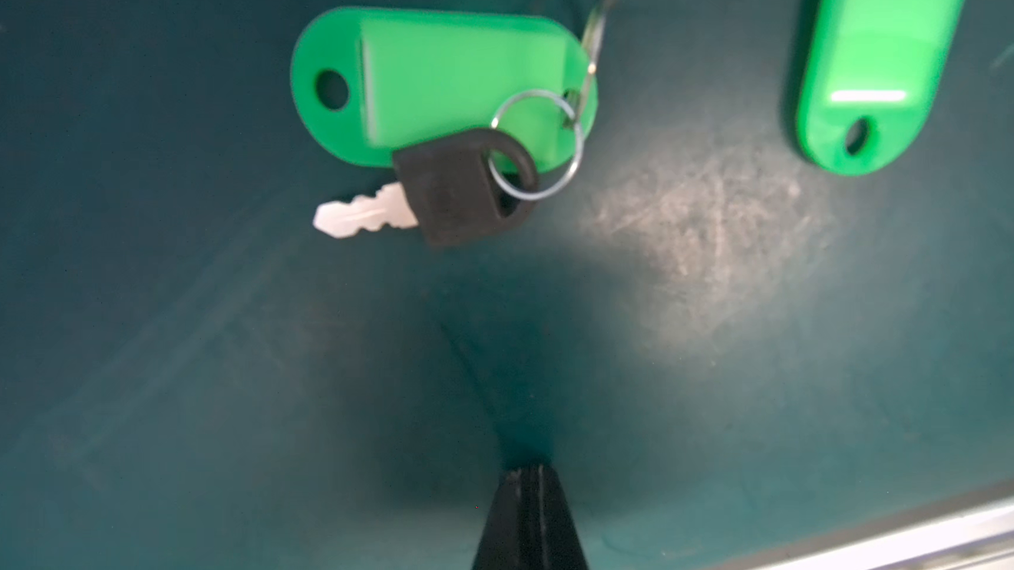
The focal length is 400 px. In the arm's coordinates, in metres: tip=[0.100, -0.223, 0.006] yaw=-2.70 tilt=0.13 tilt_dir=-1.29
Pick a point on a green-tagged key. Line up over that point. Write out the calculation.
Green-tagged key: pixel (399, 78)
Where the gripper would land: (529, 469)
Error right in the image ≈ -0.020 m
Error up in the image ≈ 0.082 m
Image right, in the arm's axes = (cos(yaw), sin(yaw)) = (cos(-2.70), sin(-2.70)) = (-0.904, -0.427)
Image up, in the arm's axes = (-sin(yaw), cos(yaw)) = (0.427, -0.904)
Move = error right × image right + error up × image up = -0.020 × (-0.904, -0.427) + 0.082 × (0.427, -0.904) = (0.053, -0.066) m
Goal = tip + move = (0.100, -0.223) + (0.053, -0.066) = (0.153, -0.289) m
Distance to move = √(0.053² + (-0.066)²) = 0.085 m
Lined up before the move (within 0.02 m)? 0.085 ≥ 0.02, so no
